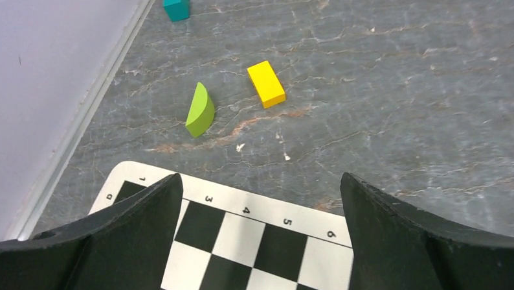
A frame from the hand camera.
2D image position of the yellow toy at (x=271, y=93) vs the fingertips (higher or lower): Higher.
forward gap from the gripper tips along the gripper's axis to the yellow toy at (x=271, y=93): 14 centimeters.
